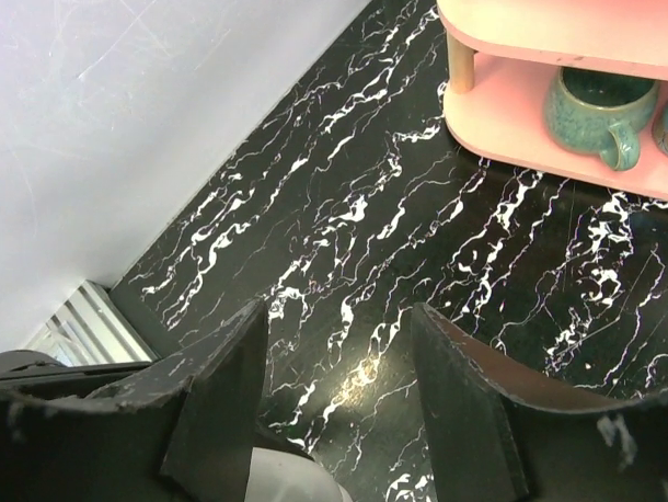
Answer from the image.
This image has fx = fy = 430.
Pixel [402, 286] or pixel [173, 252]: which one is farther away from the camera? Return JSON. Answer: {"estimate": "pixel [173, 252]"}
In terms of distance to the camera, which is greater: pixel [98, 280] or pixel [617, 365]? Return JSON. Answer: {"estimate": "pixel [98, 280]"}
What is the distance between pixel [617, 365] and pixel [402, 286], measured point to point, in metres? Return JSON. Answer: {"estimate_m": 0.238}
